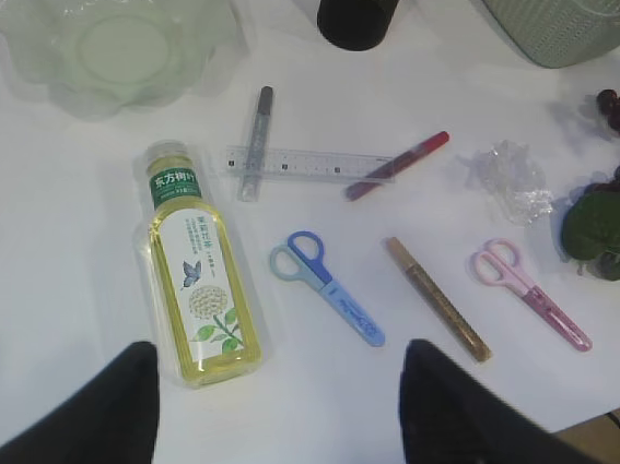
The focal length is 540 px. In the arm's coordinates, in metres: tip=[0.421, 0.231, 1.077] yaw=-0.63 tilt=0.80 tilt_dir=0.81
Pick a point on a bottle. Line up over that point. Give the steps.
Bottle: pixel (218, 347)
Where the gripper would land: (220, 448)
Error right in the picture ≈ -0.007 m
Error up in the picture ≈ 0.062 m
Picture right, in the arm's axes = (cos(yaw), sin(yaw)) = (cos(-0.63), sin(-0.63)) = (0.808, -0.589)
Picture up, in the arm's axes = (-sin(yaw), cos(yaw)) = (0.589, 0.808)
Move = error right × picture right + error up × picture up = -0.007 × (0.808, -0.589) + 0.062 × (0.589, 0.808) = (0.031, 0.054) m
Target = tip + move = (0.421, 0.231) + (0.031, 0.054) = (0.452, 0.285) m
Length of the move = √(0.031² + 0.054²) = 0.062 m
Lined up to begin with (within 0.02 m)? 0.062 ≥ 0.02, so no
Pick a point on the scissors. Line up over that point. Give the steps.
Scissors: pixel (312, 273)
Where the gripper would land: (220, 448)
Error right in the picture ≈ 0.073 m
Error up in the picture ≈ 0.141 m
Picture right, in the arm's axes = (cos(yaw), sin(yaw)) = (cos(-0.63), sin(-0.63)) = (0.808, -0.589)
Picture up, in the arm's axes = (-sin(yaw), cos(yaw)) = (0.589, 0.808)
Move = error right × picture right + error up × picture up = 0.073 × (0.808, -0.589) + 0.141 × (0.589, 0.808) = (0.142, 0.071) m
Target = tip + move = (0.421, 0.231) + (0.142, 0.071) = (0.563, 0.302) m
Length of the move = √(0.142² + 0.071²) = 0.159 m
Lined up to begin with (within 0.02 m)? 0.159 ≥ 0.02, so no
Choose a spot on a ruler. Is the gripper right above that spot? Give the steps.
Ruler: pixel (283, 164)
Where the gripper would land: (220, 448)
Error right in the picture ≈ 0.049 m
Error up in the picture ≈ 0.251 m
Picture right, in the arm's axes = (cos(yaw), sin(yaw)) = (cos(-0.63), sin(-0.63)) = (0.808, -0.589)
Picture up, in the arm's axes = (-sin(yaw), cos(yaw)) = (0.589, 0.808)
Move = error right × picture right + error up × picture up = 0.049 × (0.808, -0.589) + 0.251 × (0.589, 0.808) = (0.187, 0.174) m
Target = tip + move = (0.421, 0.231) + (0.187, 0.174) = (0.608, 0.405) m
Length of the move = √(0.187² + 0.174²) = 0.255 m
Lined up (within 0.02 m)? 0.255 ≥ 0.02, so no
